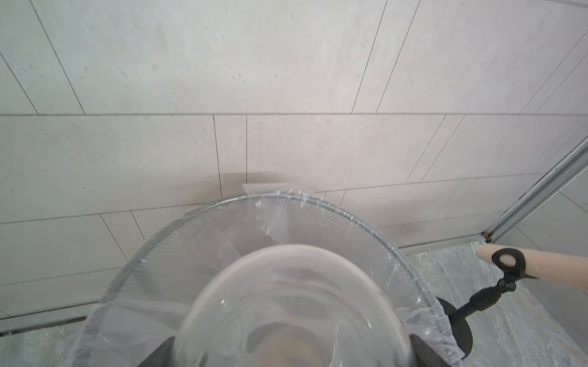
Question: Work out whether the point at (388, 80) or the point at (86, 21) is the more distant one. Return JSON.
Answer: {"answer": "point at (388, 80)"}

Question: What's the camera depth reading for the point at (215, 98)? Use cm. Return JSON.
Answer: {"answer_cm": 27.7}

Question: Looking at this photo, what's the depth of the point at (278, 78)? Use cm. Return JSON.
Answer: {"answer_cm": 28.0}

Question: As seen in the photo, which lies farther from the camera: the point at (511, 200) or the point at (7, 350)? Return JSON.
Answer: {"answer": "point at (511, 200)"}

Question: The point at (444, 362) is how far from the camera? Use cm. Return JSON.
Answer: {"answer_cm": 7.2}

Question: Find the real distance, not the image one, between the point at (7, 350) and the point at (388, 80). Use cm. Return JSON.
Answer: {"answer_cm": 65.8}

